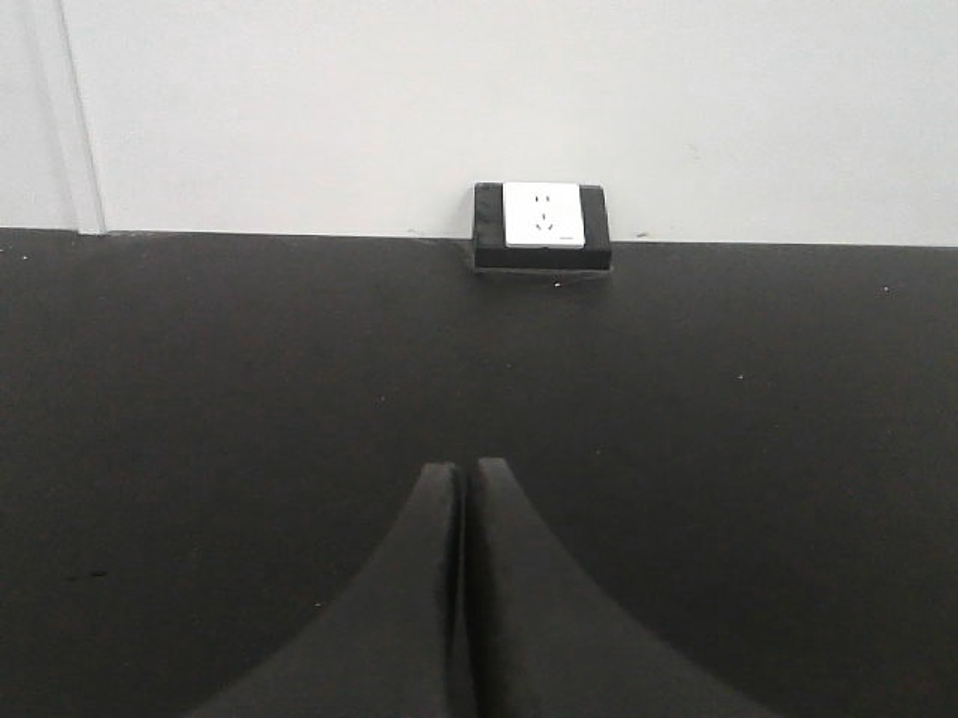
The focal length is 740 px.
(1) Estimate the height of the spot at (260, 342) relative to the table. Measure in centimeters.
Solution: 0.0
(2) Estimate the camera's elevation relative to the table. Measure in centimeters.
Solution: 31.4
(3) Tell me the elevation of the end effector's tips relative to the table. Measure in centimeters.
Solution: 23.1
